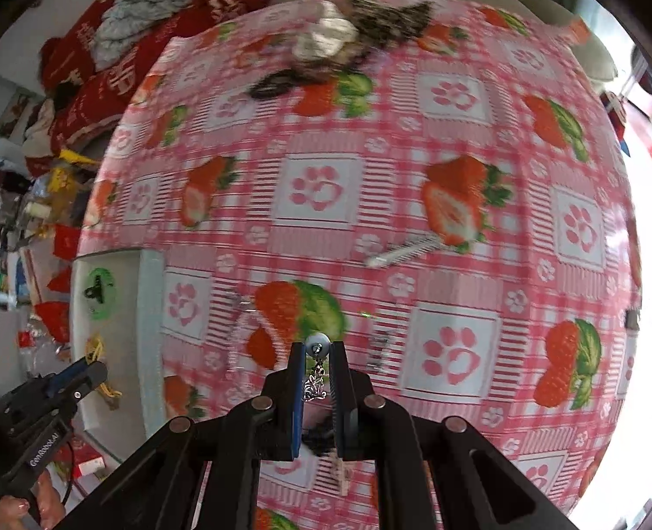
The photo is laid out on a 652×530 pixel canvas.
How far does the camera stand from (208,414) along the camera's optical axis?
22.4 centimetres

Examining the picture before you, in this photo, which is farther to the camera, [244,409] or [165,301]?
[165,301]

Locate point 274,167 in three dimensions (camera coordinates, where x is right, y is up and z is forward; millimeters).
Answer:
(-50, 96, 247)

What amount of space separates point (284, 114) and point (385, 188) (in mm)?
143

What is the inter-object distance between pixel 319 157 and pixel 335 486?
0.30 meters

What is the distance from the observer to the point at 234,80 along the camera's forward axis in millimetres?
295

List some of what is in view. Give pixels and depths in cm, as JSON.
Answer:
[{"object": "silver spiked clip", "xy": [402, 250], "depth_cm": 19.7}, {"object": "silver dangling earring", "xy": [316, 370], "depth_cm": 12.2}]

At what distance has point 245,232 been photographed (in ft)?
0.80

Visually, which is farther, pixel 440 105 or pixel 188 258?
pixel 188 258

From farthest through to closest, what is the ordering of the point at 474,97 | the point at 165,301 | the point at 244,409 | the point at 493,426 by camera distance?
the point at 165,301, the point at 474,97, the point at 493,426, the point at 244,409

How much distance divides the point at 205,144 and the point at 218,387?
10.94 inches

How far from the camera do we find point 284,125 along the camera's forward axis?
0.25 m

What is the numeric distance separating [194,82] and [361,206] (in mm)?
367

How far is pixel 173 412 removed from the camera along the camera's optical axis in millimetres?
235

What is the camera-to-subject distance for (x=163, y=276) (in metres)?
0.26

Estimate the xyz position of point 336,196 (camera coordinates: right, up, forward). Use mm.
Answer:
(9, 59, 226)

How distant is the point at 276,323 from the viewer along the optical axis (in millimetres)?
220

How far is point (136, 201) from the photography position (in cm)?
30.3
